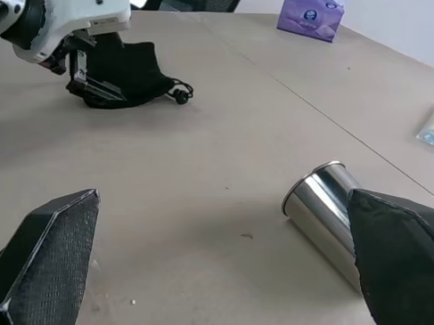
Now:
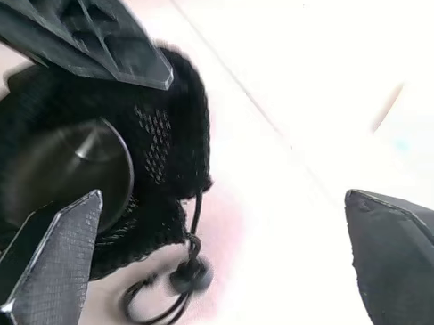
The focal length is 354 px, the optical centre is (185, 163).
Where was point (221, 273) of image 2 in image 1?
hidden
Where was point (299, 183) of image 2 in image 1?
[361, 146]
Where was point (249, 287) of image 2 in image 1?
hidden
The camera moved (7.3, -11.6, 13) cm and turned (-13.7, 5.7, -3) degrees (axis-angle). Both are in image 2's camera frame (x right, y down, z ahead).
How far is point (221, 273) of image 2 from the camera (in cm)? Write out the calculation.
Same point in image 1: hidden, so can't triangulate
Estimated depth ≈ 19.4 cm
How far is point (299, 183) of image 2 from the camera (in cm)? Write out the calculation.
Same point in image 1: (361, 146)
Lens distortion: small
Without the rotation = (361, 146) rotated by (13.7, -5.7, 3) degrees = (327, 70)
Parallax in y = 70 − 183 = -113 px
Pixels from centre = 70 − 163 = -93 px
Depth = (focal length × move down − pixels from centre × move ahead) / parallax = (354 × (-11.6) − (-93) × 13) / (-113) = (-4106.4 − (-1209)) / (-113) = -2897.4 / (-113) = 25.6 cm
